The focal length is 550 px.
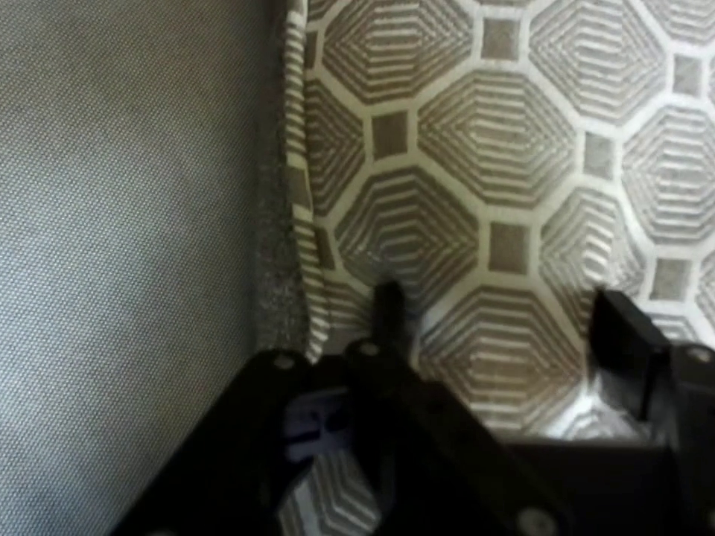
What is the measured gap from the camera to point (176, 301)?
0.23 m

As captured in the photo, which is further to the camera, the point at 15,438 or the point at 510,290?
the point at 15,438

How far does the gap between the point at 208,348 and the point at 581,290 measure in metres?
0.15

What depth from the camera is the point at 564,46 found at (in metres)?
0.15

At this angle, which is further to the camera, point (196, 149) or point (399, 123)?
point (196, 149)

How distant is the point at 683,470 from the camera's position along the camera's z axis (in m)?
0.08

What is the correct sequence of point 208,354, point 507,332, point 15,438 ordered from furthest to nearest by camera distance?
point 208,354, point 15,438, point 507,332

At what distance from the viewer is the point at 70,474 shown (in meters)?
0.21

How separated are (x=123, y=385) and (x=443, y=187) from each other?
150 mm

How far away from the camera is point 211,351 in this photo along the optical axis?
235mm

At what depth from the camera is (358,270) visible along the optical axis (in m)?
0.16

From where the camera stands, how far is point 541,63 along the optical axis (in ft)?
0.50

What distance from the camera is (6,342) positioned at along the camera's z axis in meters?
0.20

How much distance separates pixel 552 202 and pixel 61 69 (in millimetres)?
197

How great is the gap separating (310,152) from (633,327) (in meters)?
0.10

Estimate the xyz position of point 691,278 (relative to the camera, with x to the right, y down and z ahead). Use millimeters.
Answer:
(101, 3, 160)

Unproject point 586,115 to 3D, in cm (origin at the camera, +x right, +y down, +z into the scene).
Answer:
(6.6, -4.4, 15.5)

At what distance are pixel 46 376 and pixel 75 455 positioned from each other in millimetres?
31

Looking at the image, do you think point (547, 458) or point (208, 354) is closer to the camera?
point (547, 458)

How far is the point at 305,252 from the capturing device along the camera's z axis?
0.16m

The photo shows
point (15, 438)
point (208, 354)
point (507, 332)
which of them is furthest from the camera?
point (208, 354)

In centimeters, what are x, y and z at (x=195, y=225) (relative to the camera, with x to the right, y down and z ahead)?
(-6.9, -1.8, 23.8)

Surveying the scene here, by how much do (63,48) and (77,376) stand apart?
0.13 meters
